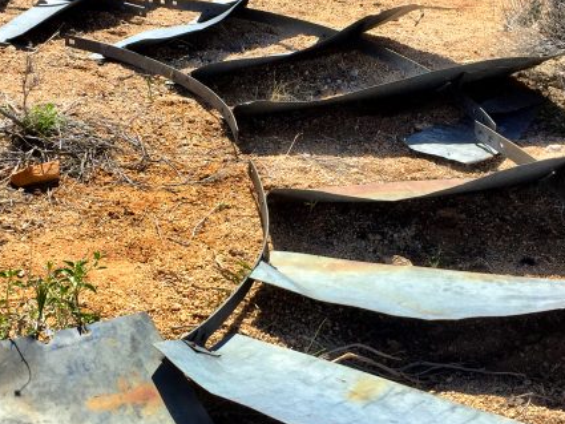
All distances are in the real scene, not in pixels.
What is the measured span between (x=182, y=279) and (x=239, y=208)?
60 centimetres

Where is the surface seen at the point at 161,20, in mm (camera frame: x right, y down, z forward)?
(-807, -1277, 5829)

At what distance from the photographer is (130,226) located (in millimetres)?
3566

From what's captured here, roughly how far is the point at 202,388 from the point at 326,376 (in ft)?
1.23

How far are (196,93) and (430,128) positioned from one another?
1.26 m

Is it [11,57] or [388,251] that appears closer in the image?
[388,251]

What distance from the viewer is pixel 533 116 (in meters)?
4.68

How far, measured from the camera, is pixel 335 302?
2969 millimetres

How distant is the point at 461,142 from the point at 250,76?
53.6 inches

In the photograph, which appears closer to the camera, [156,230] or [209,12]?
[156,230]

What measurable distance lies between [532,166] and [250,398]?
1.70m

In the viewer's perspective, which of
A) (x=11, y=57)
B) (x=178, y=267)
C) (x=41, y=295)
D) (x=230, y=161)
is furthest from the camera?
(x=11, y=57)

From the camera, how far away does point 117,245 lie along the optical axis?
11.2 ft

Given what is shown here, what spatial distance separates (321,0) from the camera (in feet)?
20.8

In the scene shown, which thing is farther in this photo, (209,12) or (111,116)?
(209,12)

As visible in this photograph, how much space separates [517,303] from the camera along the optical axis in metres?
2.92

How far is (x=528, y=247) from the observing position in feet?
11.9

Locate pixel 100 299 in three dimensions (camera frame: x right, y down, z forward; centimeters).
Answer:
(-64, 31, 306)

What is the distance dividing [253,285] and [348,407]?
0.85 meters

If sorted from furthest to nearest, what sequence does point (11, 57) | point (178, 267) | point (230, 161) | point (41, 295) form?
point (11, 57) → point (230, 161) → point (178, 267) → point (41, 295)

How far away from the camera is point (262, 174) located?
404cm

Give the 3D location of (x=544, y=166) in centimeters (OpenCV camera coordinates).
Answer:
(108, -19, 361)

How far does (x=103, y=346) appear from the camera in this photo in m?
2.64
